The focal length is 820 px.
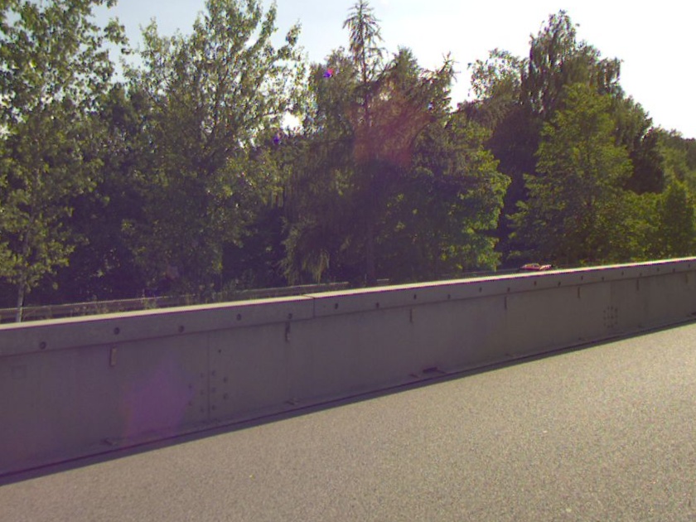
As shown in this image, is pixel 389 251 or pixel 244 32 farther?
pixel 389 251

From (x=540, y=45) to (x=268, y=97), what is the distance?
50.0 m

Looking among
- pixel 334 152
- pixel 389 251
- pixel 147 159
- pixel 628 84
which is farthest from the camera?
pixel 628 84

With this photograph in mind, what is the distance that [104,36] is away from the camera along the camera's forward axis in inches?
525

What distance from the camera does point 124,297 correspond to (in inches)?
1322

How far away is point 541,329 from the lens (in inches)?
343

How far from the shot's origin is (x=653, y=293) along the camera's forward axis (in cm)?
1067

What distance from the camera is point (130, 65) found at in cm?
1317

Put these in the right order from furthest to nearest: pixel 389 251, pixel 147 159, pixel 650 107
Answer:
pixel 650 107 > pixel 389 251 > pixel 147 159

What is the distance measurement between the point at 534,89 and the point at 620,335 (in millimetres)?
51551

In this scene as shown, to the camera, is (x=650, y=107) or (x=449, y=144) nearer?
(x=449, y=144)

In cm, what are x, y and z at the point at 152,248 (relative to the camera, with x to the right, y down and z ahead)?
(-328, -19, 1345)

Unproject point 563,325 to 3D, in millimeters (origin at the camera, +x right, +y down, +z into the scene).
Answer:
(2180, 620, 9079)

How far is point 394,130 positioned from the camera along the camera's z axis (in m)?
17.7

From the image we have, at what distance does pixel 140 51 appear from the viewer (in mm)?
13878

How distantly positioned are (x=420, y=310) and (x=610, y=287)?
3.53 meters

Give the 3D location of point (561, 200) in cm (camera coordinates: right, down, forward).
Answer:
(714, -202, 2959)

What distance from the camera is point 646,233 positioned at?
27887 mm

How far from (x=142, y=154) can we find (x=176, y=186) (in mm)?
790

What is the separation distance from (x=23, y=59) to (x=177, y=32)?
262 cm

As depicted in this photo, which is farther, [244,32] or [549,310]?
[244,32]

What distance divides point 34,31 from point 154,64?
2007 millimetres

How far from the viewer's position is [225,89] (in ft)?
43.5
